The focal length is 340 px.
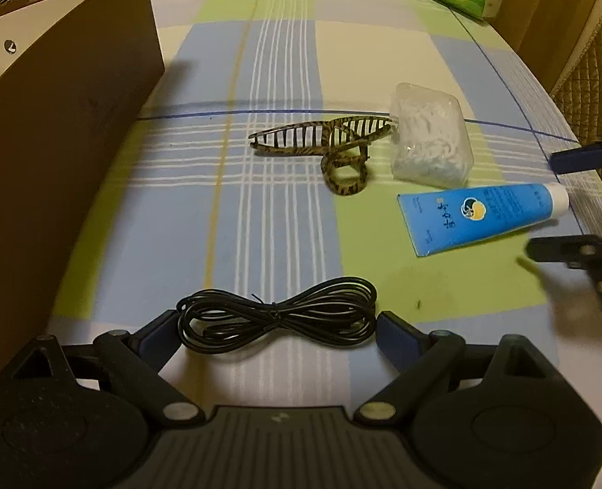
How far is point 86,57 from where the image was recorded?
0.152m

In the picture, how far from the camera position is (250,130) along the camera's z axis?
0.236 m

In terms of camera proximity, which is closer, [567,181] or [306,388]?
[306,388]

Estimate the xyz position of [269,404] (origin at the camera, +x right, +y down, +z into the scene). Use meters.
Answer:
(-0.014, 0.077, 0.148)

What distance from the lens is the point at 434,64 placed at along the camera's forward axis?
29.7cm

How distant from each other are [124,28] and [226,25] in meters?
0.169

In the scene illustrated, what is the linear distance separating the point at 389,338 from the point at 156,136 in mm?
214

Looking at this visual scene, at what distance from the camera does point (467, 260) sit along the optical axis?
0.192m

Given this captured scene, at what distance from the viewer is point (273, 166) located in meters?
0.220

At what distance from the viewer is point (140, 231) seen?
0.629 ft

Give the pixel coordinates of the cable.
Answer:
(277, 312)

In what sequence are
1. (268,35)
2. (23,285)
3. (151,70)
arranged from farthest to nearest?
(268,35), (151,70), (23,285)

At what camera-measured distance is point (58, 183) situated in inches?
6.16

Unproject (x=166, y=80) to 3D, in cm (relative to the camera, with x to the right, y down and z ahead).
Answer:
(-12.2, -15.1, 26.6)

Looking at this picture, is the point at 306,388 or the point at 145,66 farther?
the point at 145,66

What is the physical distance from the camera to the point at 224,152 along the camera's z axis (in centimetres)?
22.4

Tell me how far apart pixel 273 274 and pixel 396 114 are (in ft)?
0.469
